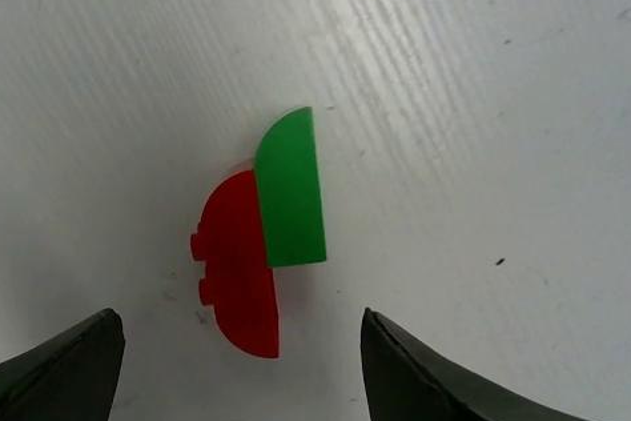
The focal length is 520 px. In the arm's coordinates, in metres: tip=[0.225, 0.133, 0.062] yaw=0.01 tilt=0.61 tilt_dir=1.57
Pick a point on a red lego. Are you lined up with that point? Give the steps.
Red lego: at (237, 271)
Going straight down, the gripper lands at: (243, 296)
Offset right in the image ~ -0.002 m
Offset up in the image ~ 0.009 m
Image right, in the arm's axes = (cos(yaw), sin(yaw)) = (cos(0.01), sin(0.01)) = (1.000, 0.010)
Image up, in the arm's axes = (-sin(yaw), cos(yaw)) = (-0.010, 1.000)
Move = offset right * image right + offset up * image up = -0.002 * (1.000, 0.010) + 0.009 * (-0.010, 1.000) = (-0.002, 0.009) m
Target = tip + move = (0.225, 0.133) + (-0.002, 0.009) = (0.223, 0.142) m
Length of the move = sqrt((-0.002)**2 + 0.009**2) = 0.009 m
Lined up (within 0.02 m)? 0.009 < 0.02, so yes
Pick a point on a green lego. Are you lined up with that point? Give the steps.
Green lego: at (292, 196)
Going straight down, the gripper lands at: (243, 296)
Offset right in the image ~ 0.014 m
Offset up in the image ~ 0.033 m
Image right, in the arm's axes = (cos(yaw), sin(yaw)) = (cos(0.01), sin(0.01)) = (1.000, 0.010)
Image up, in the arm's axes = (-sin(yaw), cos(yaw)) = (-0.010, 1.000)
Move = offset right * image right + offset up * image up = 0.014 * (1.000, 0.010) + 0.033 * (-0.010, 1.000) = (0.014, 0.033) m
Target = tip + move = (0.225, 0.133) + (0.014, 0.033) = (0.239, 0.166) m
Length of the move = sqrt(0.014**2 + 0.033**2) = 0.036 m
Lined up (within 0.02 m)? 0.036 >= 0.02, so no
